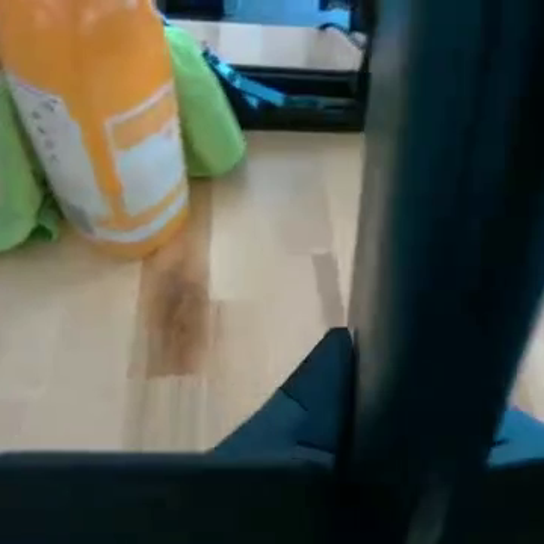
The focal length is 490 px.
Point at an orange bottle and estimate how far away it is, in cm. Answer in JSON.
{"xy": [82, 47], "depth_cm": 23.0}
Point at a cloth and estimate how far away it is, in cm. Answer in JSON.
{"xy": [21, 219], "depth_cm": 31.7}
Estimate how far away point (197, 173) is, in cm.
38.8
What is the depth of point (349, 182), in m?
0.419
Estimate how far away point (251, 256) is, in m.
0.358
